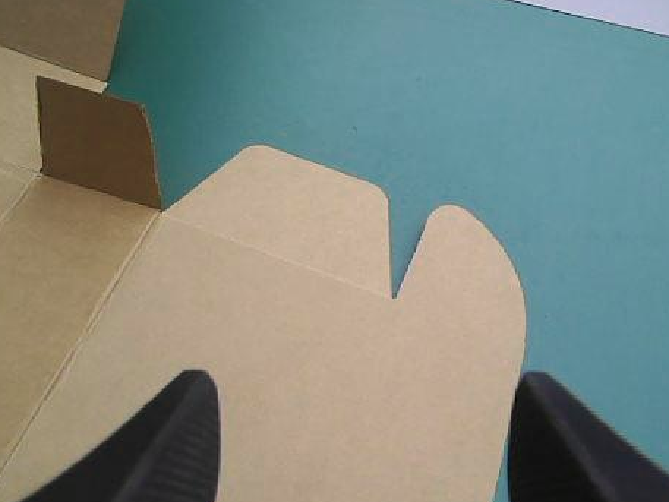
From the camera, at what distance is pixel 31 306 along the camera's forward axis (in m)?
0.492

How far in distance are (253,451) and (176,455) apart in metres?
0.376

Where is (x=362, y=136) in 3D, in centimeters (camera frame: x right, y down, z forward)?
(2.4, -9.7, 61.0)

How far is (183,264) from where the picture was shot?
1.718 ft

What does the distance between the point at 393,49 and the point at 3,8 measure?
334 millimetres

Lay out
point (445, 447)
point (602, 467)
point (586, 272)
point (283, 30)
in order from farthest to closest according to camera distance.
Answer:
point (283, 30) > point (586, 272) > point (445, 447) > point (602, 467)

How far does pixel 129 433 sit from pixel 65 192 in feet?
1.582

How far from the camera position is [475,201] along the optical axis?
58.9 cm

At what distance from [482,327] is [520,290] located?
4.7 cm

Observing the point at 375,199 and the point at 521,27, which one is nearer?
the point at 375,199

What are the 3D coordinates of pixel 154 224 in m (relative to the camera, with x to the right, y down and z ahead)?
(-0.133, -0.020, 0.538)

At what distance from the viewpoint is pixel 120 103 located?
0.476 meters

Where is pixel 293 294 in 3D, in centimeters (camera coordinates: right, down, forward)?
(-2.9, 3.2, 52.2)

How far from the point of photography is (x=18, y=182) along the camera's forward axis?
54.4 centimetres

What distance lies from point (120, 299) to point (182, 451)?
42.2cm

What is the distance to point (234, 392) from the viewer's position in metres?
0.478

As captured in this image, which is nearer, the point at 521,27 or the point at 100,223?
the point at 100,223

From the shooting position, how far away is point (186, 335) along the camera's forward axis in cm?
49.5

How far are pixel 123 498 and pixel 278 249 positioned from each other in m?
0.460

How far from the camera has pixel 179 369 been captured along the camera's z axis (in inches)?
18.95

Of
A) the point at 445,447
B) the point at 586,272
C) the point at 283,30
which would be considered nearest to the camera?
the point at 445,447

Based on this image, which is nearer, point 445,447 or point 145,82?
point 445,447

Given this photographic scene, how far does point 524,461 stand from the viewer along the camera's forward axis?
0.367 ft
